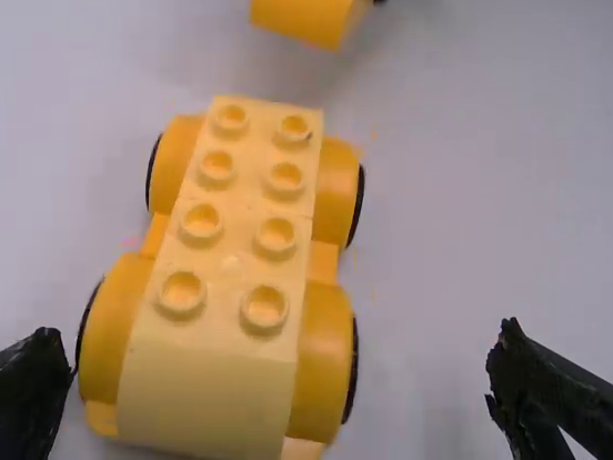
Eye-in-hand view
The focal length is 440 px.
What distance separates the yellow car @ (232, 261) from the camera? Approximately 9.4 centimeters.
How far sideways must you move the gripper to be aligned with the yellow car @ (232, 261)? 0.9 centimeters left or so.
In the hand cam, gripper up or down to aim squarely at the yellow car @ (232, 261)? It's up.
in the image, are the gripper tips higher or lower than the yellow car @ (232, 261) The gripper tips are lower in the image.
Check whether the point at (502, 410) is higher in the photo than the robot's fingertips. No.
